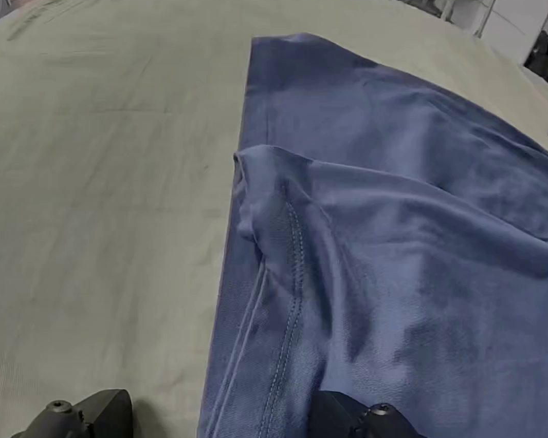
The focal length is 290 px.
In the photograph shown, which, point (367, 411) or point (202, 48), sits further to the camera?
point (202, 48)

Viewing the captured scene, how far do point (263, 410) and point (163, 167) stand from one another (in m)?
0.133

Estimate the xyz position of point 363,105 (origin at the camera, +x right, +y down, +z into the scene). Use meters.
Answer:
(0.071, -0.088, 0.213)

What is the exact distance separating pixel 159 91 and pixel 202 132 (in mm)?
64

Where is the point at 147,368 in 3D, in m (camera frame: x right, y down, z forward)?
(-0.048, 0.058, 0.096)

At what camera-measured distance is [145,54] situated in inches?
9.35

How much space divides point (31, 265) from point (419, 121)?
0.906ft

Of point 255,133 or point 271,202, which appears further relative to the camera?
point 255,133

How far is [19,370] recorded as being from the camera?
0.264 ft

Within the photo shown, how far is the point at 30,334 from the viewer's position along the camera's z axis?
9.1 centimetres

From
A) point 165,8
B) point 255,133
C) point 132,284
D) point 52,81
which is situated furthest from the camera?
point 165,8

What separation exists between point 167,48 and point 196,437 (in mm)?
309

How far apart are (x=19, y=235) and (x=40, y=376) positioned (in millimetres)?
80

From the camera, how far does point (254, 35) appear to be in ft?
0.927

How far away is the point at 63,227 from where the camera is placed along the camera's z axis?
124 millimetres

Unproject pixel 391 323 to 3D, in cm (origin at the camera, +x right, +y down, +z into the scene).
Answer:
(6.6, 5.4, 14.6)

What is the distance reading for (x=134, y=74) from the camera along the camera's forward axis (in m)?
0.214

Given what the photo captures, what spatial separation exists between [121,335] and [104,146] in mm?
120

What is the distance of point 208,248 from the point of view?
130 mm

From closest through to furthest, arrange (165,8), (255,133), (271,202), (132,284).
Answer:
(132,284) → (271,202) → (255,133) → (165,8)

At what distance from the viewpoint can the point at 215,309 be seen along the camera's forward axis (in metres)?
0.115

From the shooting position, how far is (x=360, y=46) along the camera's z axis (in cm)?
30.8

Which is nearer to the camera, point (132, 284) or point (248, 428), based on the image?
point (248, 428)
